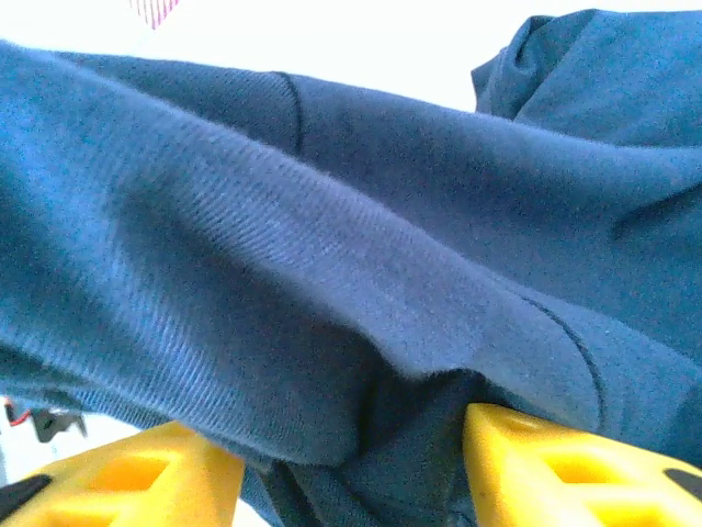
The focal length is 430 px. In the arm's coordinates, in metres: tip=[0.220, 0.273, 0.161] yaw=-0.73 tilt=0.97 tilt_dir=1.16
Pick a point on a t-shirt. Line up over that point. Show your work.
T-shirt: at (293, 266)
Where the gripper would land: (352, 427)
Offset right in the image ≈ 0.009 m (as if seen from straight overhead; perspective puts the point's pixel left of the landing spot)
Offset up in the image ≈ 0.020 m
Image right, in the arm's axes = (cos(yaw), sin(yaw)) = (cos(-0.73), sin(-0.73)) = (0.745, -0.667)
Image up, in the arm's axes = (-sin(yaw), cos(yaw)) = (0.667, 0.745)
Move = offset right × image right + offset up × image up = 0.009 × (0.745, -0.667) + 0.020 × (0.667, 0.745) = (0.020, 0.009) m
Target = tip + move = (0.220, 0.273) + (0.020, 0.009) = (0.240, 0.282) m
Distance to move = √(0.020² + 0.009²) = 0.022 m
Lined up to begin with (within 0.02 m)? 0.022 ≥ 0.02, so no
